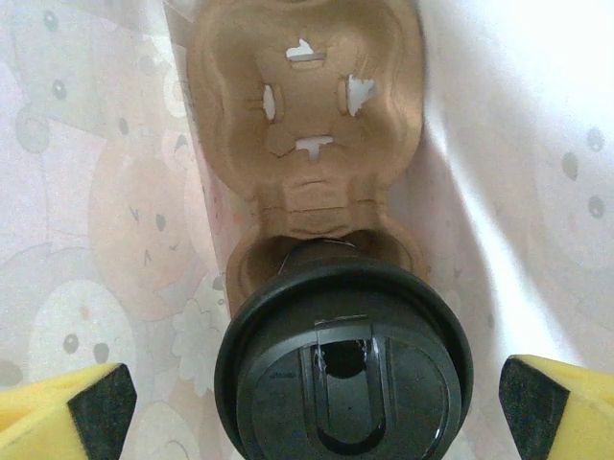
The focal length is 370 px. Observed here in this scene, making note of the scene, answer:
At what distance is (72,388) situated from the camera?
2.98 inches

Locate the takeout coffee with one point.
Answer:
[345, 368]

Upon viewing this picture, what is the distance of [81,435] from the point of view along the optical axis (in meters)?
0.07

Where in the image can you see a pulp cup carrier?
(307, 126)

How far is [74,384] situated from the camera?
78mm

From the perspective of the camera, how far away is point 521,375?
0.08 metres

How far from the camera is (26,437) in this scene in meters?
0.06

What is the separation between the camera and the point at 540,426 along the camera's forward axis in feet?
0.26
